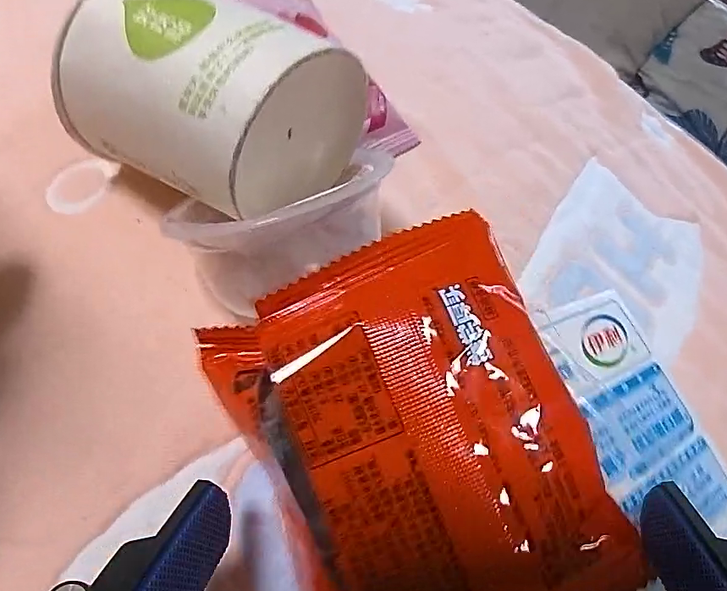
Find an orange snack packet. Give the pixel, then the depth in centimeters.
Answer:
(432, 422), 10.2 centimeters

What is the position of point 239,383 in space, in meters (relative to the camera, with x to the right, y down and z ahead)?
(-0.028, 0.019, 0.114)

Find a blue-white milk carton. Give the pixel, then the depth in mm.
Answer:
(643, 413), 122 mm

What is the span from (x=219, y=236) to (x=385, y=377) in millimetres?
51

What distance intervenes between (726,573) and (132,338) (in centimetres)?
15.3

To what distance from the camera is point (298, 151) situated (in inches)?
4.86

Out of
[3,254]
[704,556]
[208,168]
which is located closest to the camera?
[704,556]

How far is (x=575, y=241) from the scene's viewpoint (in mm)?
224

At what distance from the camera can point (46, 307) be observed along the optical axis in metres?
0.137

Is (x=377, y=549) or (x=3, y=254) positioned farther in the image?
(x=3, y=254)

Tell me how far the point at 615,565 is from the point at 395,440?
0.055 meters

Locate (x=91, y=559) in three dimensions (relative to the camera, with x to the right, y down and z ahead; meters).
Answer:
(-0.070, 0.062, 0.104)

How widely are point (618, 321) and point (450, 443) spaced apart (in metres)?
0.073

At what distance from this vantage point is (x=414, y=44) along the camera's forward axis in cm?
29.0

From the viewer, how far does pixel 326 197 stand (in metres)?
0.121

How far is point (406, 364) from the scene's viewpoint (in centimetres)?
10.7

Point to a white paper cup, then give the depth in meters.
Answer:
(203, 83), 0.106 meters

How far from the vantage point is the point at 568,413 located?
9.8 cm

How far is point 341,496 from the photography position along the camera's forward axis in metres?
0.102

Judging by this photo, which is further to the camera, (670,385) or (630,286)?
(630,286)

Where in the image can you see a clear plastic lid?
[279,235]
